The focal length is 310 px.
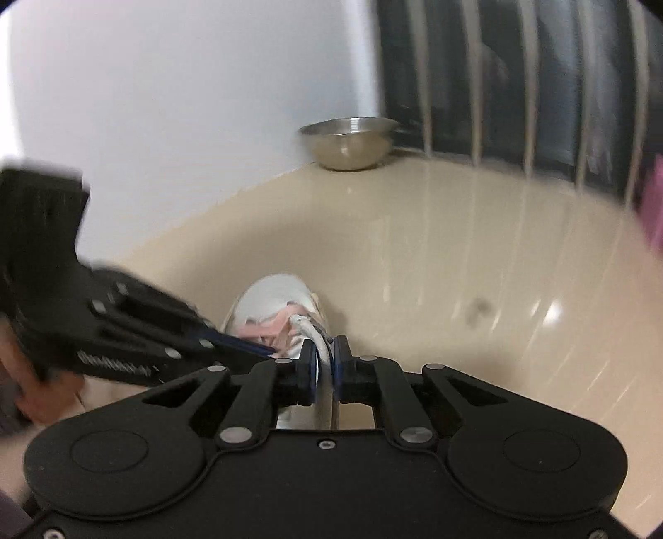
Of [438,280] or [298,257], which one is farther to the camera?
[298,257]

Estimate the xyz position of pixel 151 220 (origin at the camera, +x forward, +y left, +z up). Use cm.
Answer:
(51.0, 32.6, 10.2)

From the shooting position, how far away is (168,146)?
0.484 m

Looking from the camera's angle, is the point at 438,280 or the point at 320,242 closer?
the point at 438,280

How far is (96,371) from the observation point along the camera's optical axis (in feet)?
0.293

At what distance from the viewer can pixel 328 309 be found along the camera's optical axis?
1.032ft

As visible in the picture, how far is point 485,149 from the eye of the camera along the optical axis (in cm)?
63.5

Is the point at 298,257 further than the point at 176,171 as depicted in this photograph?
No

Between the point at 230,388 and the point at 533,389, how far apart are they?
0.776ft

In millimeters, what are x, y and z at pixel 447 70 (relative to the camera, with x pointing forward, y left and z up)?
(585, -294, 494)

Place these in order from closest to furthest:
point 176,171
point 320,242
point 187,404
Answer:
point 187,404, point 320,242, point 176,171

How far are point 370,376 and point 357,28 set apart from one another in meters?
0.963

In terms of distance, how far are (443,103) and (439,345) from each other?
64.8cm

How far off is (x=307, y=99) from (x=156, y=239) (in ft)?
1.619

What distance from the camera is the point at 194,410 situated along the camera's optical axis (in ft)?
0.205

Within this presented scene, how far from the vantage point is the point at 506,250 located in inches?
14.22

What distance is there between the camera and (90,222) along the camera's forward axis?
1.366 ft

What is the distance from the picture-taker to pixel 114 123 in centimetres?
38.8

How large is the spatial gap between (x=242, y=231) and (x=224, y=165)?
20.2 cm

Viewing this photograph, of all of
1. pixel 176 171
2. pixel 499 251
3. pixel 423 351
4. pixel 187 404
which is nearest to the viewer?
pixel 187 404

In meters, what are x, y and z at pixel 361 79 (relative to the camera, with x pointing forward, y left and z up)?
(0.792, -0.106, 0.585)

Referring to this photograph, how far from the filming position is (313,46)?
636 mm

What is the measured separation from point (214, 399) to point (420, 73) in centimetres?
80.0
